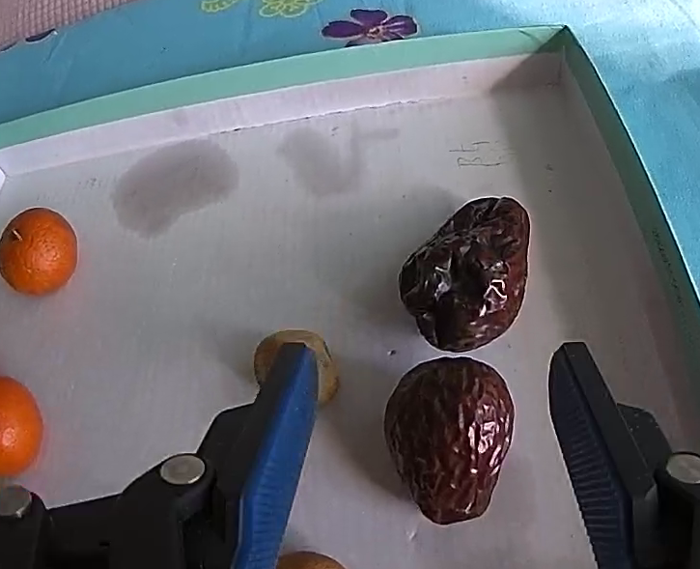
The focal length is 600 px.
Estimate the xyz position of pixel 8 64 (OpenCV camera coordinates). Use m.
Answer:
(-0.239, -0.138, 0.335)

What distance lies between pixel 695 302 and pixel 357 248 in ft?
0.383

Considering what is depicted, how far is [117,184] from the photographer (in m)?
0.253

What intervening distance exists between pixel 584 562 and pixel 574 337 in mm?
72

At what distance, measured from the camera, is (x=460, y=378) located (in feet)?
0.484

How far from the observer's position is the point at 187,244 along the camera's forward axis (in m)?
0.228

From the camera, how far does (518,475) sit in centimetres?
16.3

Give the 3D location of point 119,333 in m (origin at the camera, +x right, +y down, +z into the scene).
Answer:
(-0.087, 0.020, 0.212)

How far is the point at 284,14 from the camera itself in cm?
30.1

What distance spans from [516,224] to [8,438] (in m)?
0.183

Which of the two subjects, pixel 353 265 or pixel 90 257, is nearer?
pixel 353 265

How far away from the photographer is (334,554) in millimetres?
162

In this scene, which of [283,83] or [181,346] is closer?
[181,346]

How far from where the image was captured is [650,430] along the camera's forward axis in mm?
84

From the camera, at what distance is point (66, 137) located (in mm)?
258

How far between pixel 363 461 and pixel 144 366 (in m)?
0.086

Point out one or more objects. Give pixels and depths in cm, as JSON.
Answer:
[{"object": "wrinkled dark date", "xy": [452, 438], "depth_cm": 14.2}]

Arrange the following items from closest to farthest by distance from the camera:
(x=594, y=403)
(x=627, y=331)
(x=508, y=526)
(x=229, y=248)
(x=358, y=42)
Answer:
(x=594, y=403)
(x=508, y=526)
(x=627, y=331)
(x=229, y=248)
(x=358, y=42)
